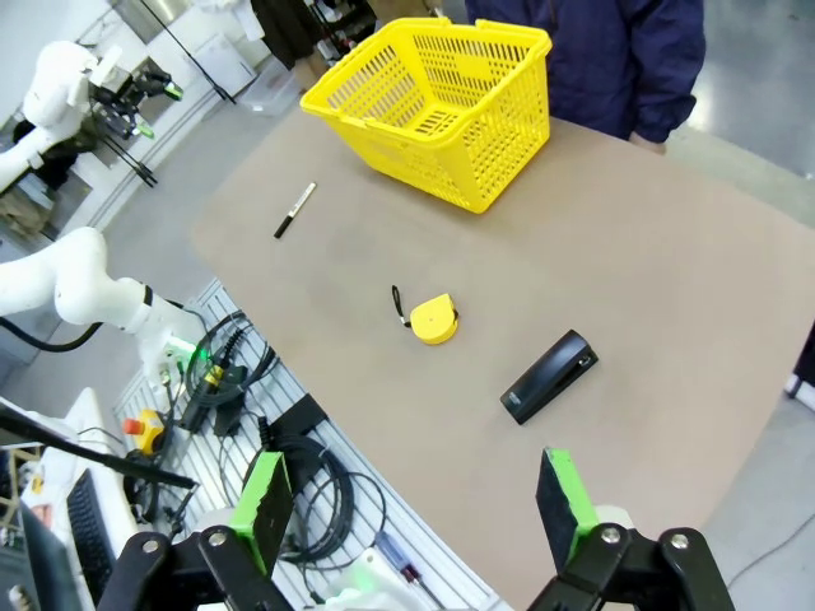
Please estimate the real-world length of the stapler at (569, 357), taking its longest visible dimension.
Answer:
About 11.2 cm
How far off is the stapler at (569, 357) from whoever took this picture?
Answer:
About 46.7 cm
